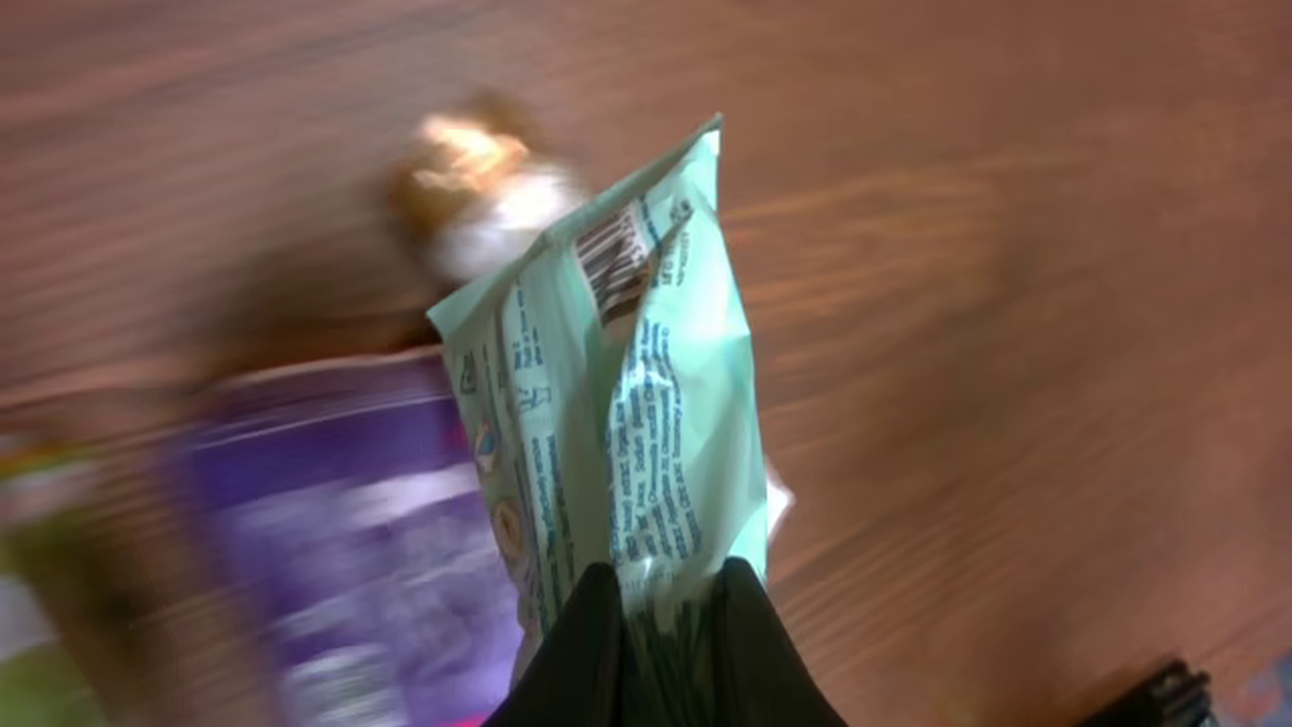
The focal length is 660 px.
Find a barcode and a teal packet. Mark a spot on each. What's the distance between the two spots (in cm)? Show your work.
Barcode: pixel (612, 249), depth ≈ 10.0 cm
Teal packet: pixel (598, 352), depth ≈ 9.9 cm
Gap across the image ≈ 1.6 cm
Depth gap = 10.0 − 9.9 = 0.1 cm
Distance = √(gap across the image² + depth gap²) = √(1.6² + 0.1²) = 1.6 cm
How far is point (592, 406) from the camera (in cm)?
9.9
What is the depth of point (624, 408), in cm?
9.3
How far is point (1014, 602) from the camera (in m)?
0.380
